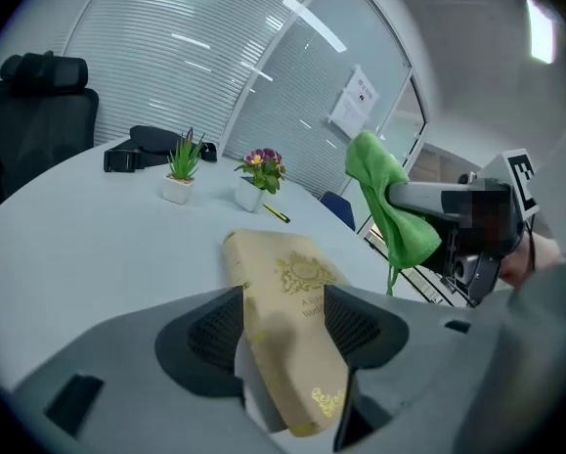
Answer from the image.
How far is it from the book near (x=290, y=292) over to the cloth near (x=387, y=204)? Measure in cm. A rough figure will do.
13
Depth of point (x=315, y=276) from the viewer? Measure in cm. A rough figure will do.
19
Give the depth of the cloth near (x=387, y=204) relative to the camera. Measure in cm. A rough figure will do.
12
How much further from the camera does point (x=333, y=178) appear to be than point (x=388, y=171)? Measure in cm. A rough figure will do.
104
How far into the scene is point (x=193, y=155), counting from the camera? Measure in cm. A rough figure will do.
22
Work out how far the book near (x=290, y=292) is from the camera's viewpoint. Measure in cm. A rough figure will do.
15
